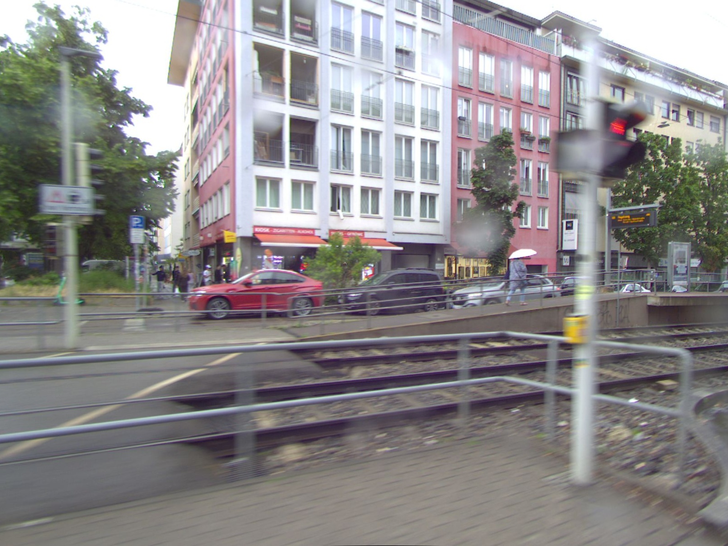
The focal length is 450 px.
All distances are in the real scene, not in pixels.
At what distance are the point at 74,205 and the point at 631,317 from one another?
54.6 ft

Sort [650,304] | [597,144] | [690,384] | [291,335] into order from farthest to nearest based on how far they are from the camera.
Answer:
1. [650,304]
2. [291,335]
3. [690,384]
4. [597,144]

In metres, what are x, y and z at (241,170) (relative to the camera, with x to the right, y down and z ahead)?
(-5.54, -4.46, 20.71)

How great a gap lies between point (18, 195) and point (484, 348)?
68.5 ft

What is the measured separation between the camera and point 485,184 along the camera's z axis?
2394cm

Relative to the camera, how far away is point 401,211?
83.2 feet

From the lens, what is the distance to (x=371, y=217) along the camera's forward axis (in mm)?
23924

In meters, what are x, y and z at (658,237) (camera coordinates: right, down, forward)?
(19.85, -2.30, 29.20)

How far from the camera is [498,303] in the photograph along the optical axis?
47.1 feet

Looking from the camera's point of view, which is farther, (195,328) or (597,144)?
(195,328)

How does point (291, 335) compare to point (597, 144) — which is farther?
point (291, 335)

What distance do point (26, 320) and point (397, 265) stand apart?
19.2 m

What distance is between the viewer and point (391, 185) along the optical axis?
2439 centimetres

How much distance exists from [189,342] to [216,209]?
18136mm

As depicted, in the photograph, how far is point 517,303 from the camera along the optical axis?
46.8 feet

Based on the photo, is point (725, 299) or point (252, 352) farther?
point (725, 299)

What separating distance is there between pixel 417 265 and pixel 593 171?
24.3m

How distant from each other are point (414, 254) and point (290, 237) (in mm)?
9404

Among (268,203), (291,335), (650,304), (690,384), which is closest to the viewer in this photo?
(690,384)

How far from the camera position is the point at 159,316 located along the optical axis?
560 inches

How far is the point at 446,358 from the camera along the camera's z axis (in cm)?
867

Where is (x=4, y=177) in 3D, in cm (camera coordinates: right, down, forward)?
(-1483, -381, 1937)

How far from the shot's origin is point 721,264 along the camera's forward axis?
1586 inches
